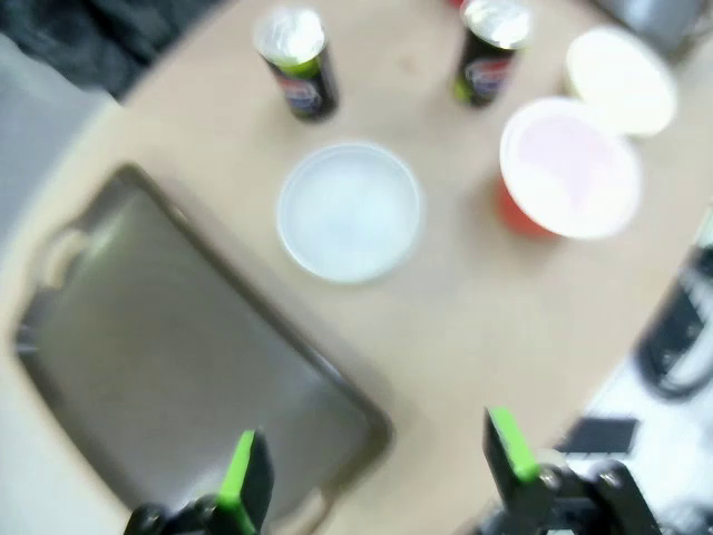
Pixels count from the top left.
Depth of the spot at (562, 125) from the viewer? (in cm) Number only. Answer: 21.6
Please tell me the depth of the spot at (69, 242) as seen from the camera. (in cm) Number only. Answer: 34.1
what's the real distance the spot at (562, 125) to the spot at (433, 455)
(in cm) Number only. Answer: 28.8
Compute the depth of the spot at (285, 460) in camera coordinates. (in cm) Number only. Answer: 32.9
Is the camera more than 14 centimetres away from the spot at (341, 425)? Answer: Yep
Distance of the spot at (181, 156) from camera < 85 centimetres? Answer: Yep
